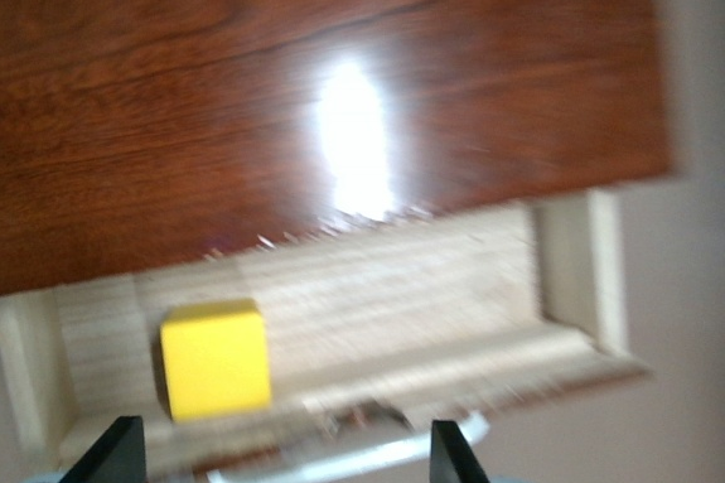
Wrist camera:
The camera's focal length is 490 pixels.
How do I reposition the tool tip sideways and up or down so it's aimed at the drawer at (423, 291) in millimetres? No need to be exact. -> 74 millimetres right, 19 millimetres up.
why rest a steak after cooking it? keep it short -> so it keeps its juices
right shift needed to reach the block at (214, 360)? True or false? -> False.
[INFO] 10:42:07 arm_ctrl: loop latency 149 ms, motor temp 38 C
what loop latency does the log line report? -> The loop latency is 149 ms.
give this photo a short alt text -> Yellow block in an open wooden drawer
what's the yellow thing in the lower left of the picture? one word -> block
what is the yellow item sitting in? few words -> an open wooden drawer
